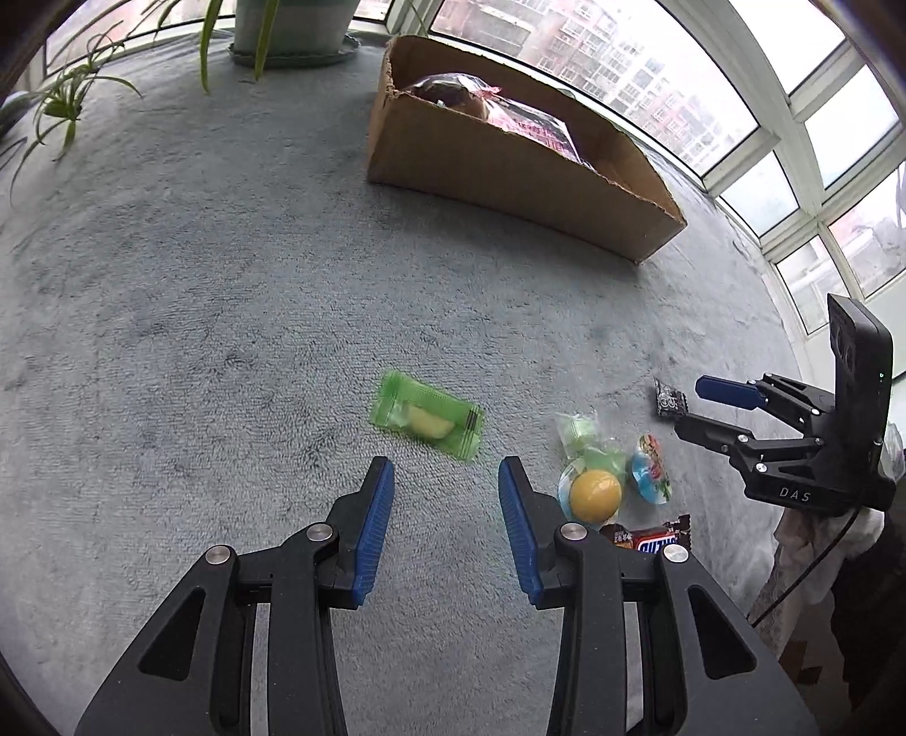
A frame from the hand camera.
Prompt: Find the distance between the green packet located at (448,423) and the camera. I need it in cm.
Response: 14.3 cm.

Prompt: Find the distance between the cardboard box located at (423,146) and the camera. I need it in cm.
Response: 16.0 cm.

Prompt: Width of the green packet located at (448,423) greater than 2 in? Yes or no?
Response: No.

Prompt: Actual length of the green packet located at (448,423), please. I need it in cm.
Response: About 4.7 cm, I think.

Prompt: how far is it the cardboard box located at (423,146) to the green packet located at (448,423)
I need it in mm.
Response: Roughly 146 mm in a straight line.

